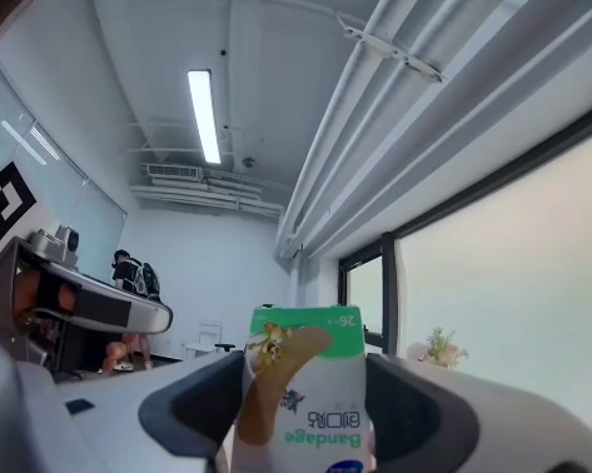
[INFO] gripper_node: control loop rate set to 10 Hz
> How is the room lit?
A bright rectangular ceiling light is on, and light also comes through the large windows on the right.
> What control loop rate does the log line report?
10 Hz
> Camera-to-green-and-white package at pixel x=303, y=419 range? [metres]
Roughly 0.07 metres.
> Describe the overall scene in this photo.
A gripper holds a green and white bandage package, which appears upside down, in the foreground. Behind it is a white-walled room with pipes along the ceiling, large dark-framed windows on the right, and a person standing on the left. Some flowers are visible near the windows.
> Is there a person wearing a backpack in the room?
Yes, a person with a backpack is standing on the left side in the background.
